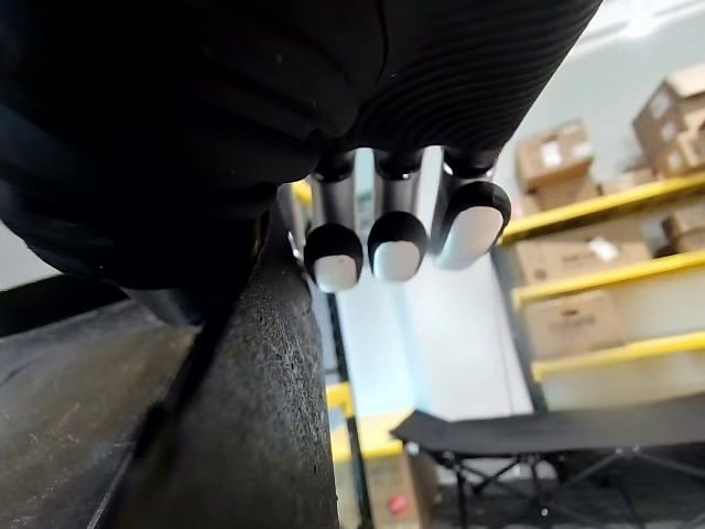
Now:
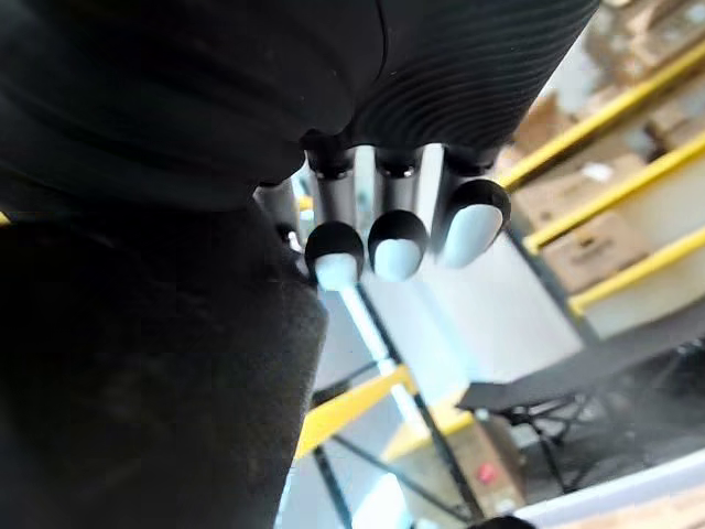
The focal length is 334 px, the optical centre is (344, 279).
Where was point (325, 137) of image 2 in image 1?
on the gripper
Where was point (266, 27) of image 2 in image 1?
on the gripper
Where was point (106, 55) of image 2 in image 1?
on the gripper
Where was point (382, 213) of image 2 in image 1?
on the gripper
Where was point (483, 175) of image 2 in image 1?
on the gripper
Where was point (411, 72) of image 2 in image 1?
on the gripper
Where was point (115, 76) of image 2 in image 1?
on the gripper
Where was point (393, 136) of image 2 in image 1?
on the gripper
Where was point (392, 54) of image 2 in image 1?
on the gripper
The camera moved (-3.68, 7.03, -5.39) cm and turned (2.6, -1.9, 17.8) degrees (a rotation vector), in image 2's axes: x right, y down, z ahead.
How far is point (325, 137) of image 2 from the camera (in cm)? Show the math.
Match in image 1: it moves with the camera, so can't triangulate
Depth: about 9.0 cm
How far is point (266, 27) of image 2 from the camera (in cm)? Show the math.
Match in image 1: it moves with the camera, so can't triangulate
Depth: about 4.7 cm
